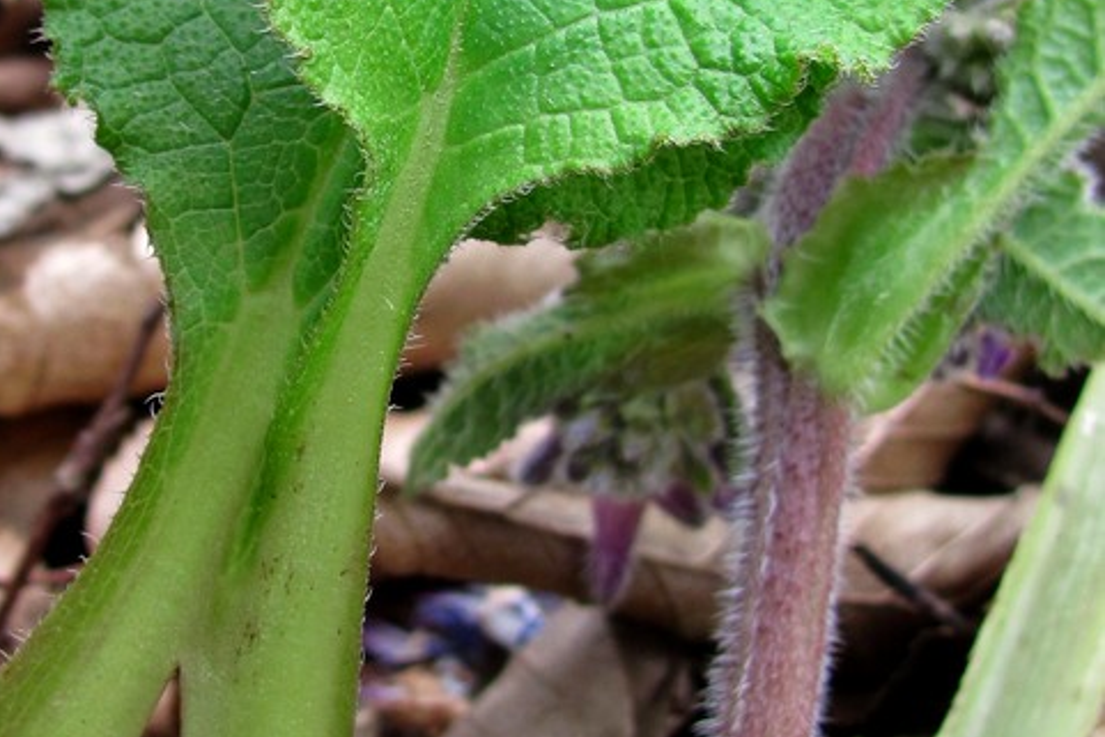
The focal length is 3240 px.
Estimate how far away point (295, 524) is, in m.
0.261
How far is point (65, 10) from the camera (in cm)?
28.8
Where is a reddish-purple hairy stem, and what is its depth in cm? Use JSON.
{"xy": [782, 588], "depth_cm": 28.5}
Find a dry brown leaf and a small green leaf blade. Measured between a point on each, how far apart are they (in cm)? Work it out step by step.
Dry brown leaf: pixel (697, 554), depth ≈ 35.3 cm
Small green leaf blade: pixel (184, 70), depth ≈ 28.8 cm
Offset across the image ≈ 7.1 cm
Depth offset = 35.3 − 28.8 = 6.5 cm
Distance = √(offset across the image² + depth offset²) = √(7.1² + 6.5²) = 9.6 cm
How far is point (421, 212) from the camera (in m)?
0.265
